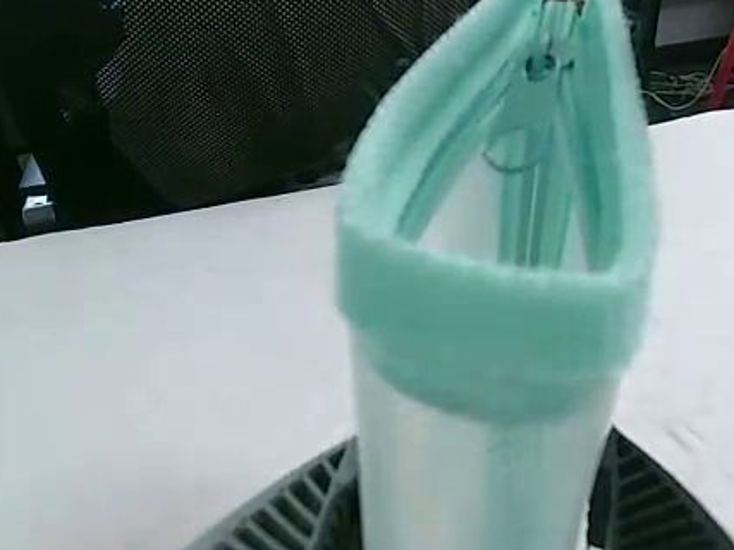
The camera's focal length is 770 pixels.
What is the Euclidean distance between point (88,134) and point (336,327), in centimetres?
I'd say 36.2 centimetres.
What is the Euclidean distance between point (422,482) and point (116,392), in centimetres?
I'd say 29.6 centimetres.
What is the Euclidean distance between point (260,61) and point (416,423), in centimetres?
I'd say 55.3 centimetres.
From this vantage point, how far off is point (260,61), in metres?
Approximately 0.611 metres.
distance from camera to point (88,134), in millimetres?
Around 655 millimetres.
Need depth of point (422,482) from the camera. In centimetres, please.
That's 10.3 centimetres.
